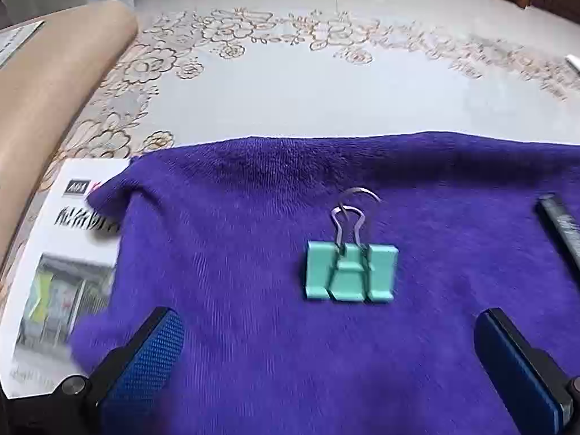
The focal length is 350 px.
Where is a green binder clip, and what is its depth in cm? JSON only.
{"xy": [357, 271], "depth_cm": 16.0}
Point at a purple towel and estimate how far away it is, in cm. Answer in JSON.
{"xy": [320, 427], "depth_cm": 13.1}
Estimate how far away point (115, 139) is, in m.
0.22
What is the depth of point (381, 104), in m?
0.26
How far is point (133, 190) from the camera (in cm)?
15.0
